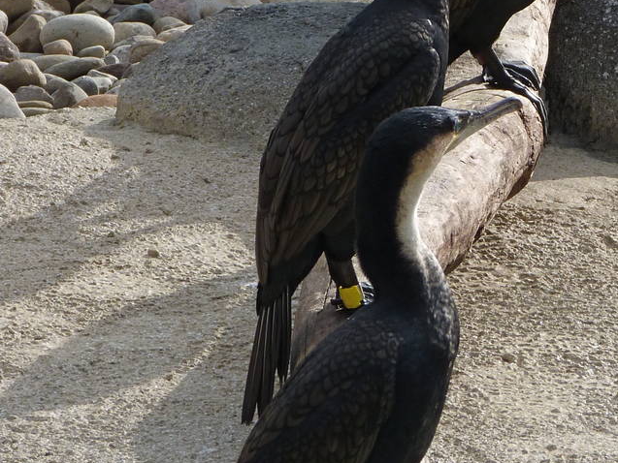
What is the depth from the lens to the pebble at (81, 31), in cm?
1069.3
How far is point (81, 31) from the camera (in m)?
10.66
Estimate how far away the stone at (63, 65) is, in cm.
1070.0
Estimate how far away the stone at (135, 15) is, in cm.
1085.0
